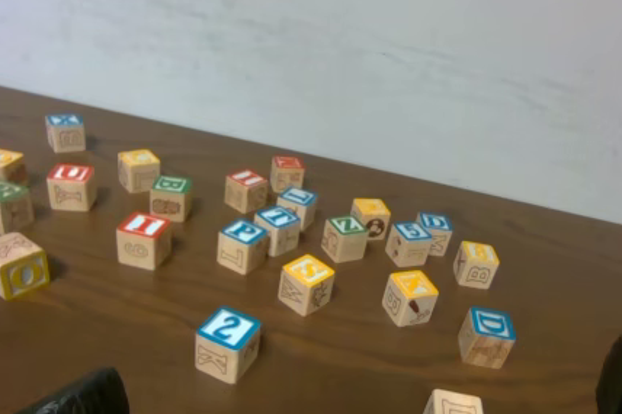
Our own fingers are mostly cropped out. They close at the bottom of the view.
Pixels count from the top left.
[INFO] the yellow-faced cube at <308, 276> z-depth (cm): 34.9
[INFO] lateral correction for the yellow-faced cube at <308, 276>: left
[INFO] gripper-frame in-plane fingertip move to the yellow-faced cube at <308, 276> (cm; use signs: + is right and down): [-3.7, 10.1]
